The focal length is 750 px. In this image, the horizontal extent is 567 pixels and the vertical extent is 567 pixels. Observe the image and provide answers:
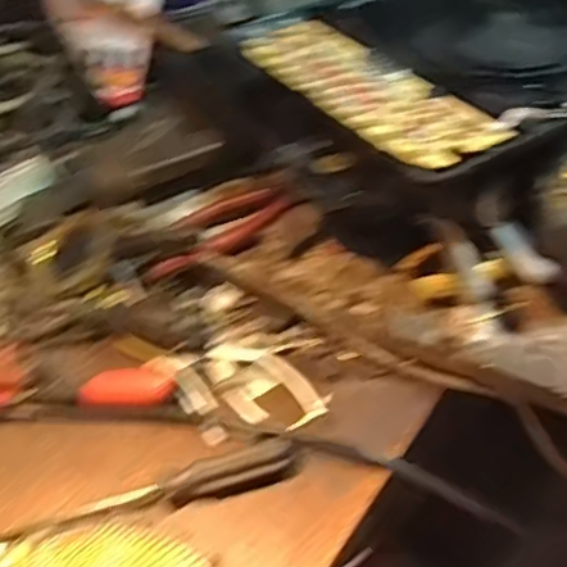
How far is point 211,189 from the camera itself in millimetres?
627

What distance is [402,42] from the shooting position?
2.042 ft

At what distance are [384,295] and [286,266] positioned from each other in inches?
3.16

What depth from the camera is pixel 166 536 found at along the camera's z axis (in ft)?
1.449

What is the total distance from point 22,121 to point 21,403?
29.4 cm

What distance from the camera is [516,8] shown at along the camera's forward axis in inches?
26.69

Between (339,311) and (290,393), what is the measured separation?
0.064 meters

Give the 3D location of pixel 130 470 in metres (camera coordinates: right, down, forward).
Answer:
(-0.090, 0.111, 0.497)

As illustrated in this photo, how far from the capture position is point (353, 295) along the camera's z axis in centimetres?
52.2

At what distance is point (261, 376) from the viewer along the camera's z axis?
51.4cm

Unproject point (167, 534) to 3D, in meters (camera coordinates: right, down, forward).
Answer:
(-0.060, 0.134, 0.442)

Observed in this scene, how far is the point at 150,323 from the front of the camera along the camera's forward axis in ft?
1.828

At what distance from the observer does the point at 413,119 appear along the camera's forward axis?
49.9 centimetres

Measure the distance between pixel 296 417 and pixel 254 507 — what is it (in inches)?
2.40

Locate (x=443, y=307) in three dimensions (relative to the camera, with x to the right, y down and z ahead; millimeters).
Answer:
(108, 15, 494)

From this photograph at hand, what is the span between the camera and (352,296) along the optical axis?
1.710 feet

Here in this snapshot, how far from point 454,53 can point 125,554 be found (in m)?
0.459

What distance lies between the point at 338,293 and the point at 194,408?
0.122 m
